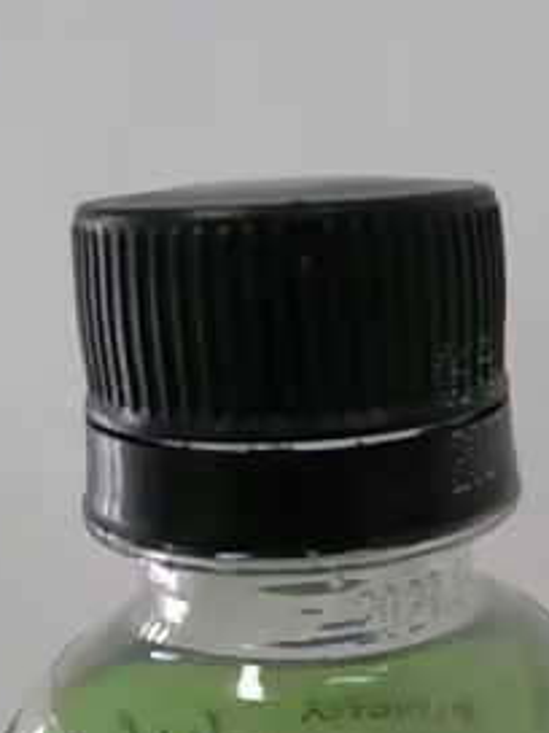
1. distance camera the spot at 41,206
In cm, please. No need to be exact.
49 cm.
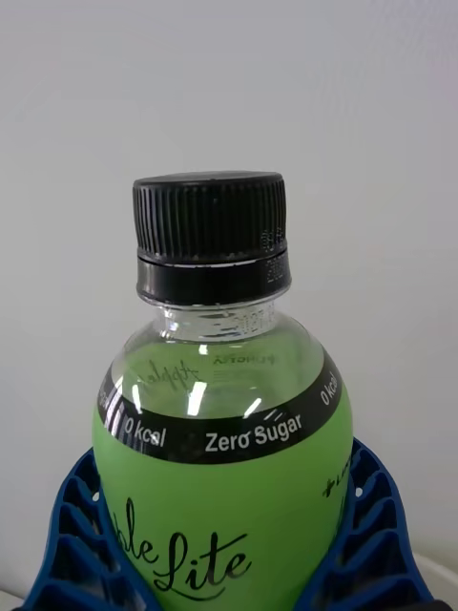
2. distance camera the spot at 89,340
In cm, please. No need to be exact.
33 cm.
